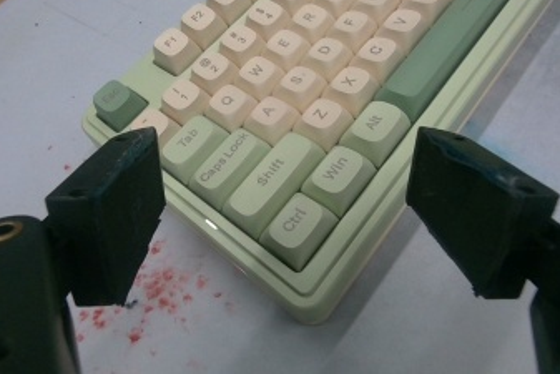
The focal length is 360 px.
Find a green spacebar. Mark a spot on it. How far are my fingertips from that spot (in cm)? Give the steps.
Where the fingertips would meet: at (283, 159), depth: about 10.8 cm
Green spacebar: at (416, 82), depth: about 13.5 cm
Forward = object depth - fingertip depth = 13.5 - 10.8 = 2.7 cm
Right of the fingertips: about 5.1 cm
Down from the fingertips: about -3.0 cm
Distance = sqrt(forward^2 + right^2 + down^2) = sqrt(2.7^2 + 5.1^2 + (-3.0)^2) = 6.5 cm
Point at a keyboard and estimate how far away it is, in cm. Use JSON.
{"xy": [299, 72], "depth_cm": 15.0}
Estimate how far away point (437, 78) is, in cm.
13.8
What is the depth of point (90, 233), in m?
0.073
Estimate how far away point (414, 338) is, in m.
0.119
